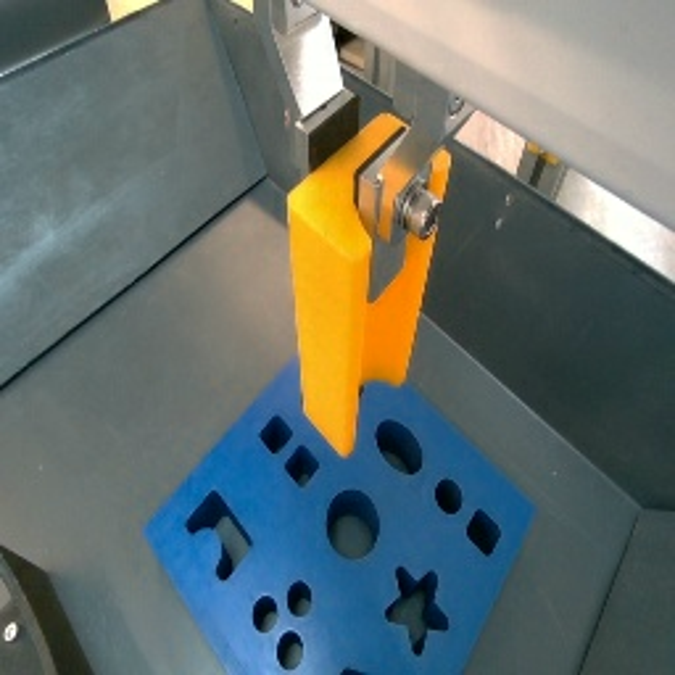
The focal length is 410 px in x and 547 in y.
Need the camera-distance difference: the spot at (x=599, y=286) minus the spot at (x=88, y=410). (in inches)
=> -3.3 inches
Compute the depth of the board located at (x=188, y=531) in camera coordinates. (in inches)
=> 13.2 inches
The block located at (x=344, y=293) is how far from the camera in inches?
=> 5.0 inches
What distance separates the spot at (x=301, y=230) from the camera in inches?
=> 5.0 inches
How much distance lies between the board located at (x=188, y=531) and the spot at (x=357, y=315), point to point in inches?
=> 10.6 inches
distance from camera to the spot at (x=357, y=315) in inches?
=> 5.2 inches
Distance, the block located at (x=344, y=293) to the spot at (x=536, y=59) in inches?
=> 2.8 inches
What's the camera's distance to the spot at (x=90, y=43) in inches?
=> 18.4 inches
